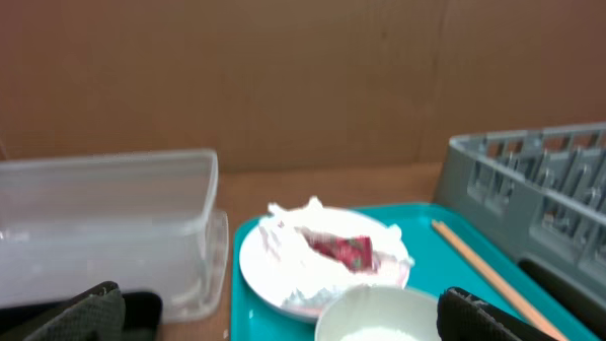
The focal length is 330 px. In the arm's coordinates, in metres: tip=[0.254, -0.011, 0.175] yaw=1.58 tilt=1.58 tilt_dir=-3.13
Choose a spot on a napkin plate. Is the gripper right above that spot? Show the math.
Napkin plate: at (260, 269)
Where the gripper would land: below the image
Error right in the image: about -0.027 m
Error up in the image: about 0.213 m
Image right, in the arm's axes = (cos(yaw), sin(yaw)) = (cos(1.58), sin(1.58)) = (-0.009, 1.000)
Image up, in the arm's axes = (-sin(yaw), cos(yaw)) = (-1.000, -0.009)
Move = error right * image right + error up * image up = -0.027 * (-0.009, 1.000) + 0.213 * (-1.000, -0.009) = (-0.213, -0.029) m
Goal = tip + move = (0.254, -0.011) + (-0.213, -0.029) = (0.041, -0.040) m
Distance to move = sqrt((-0.213)^2 + (-0.029)^2) = 0.215 m
Lined up (within 0.02 m)? 0.215 >= 0.02, so no
